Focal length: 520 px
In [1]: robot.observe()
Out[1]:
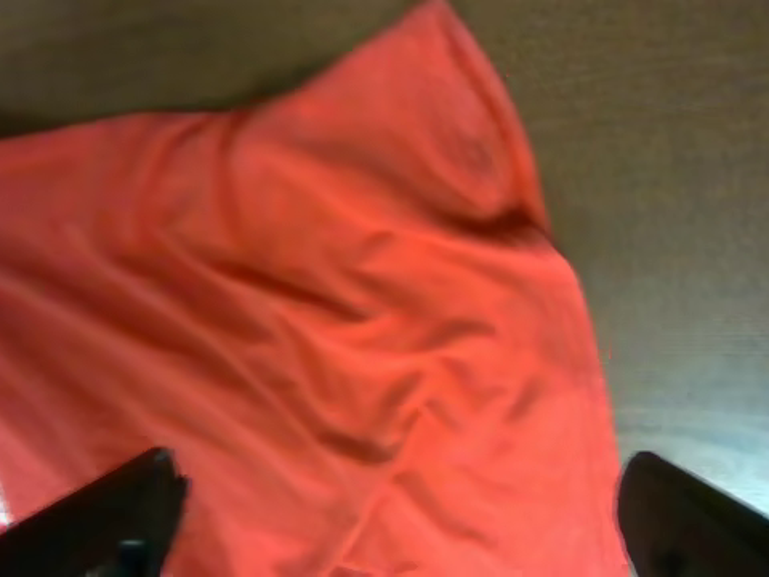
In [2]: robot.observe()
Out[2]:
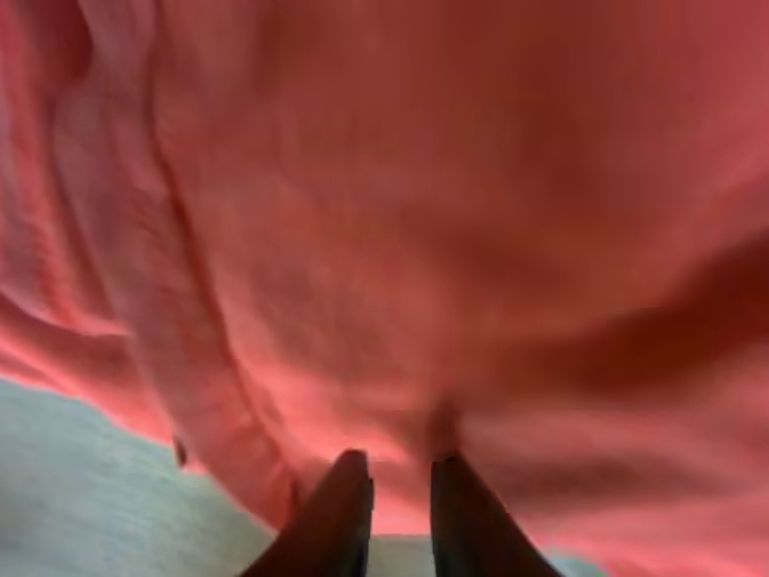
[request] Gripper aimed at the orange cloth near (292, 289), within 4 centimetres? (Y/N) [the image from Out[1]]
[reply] N
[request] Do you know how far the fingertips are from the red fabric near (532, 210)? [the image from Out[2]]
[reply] 5.4 centimetres
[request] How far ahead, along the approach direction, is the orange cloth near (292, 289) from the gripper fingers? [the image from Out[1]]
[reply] 20.7 centimetres
